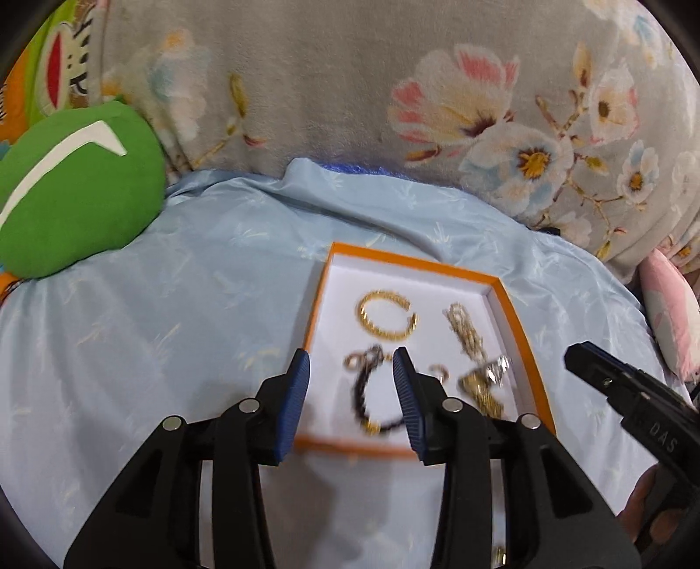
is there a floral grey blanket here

Yes.

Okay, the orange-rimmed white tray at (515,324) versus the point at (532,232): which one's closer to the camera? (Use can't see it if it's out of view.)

The orange-rimmed white tray at (515,324).

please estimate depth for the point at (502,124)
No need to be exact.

About 31 centimetres.

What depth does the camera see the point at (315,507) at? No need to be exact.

About 12 centimetres.

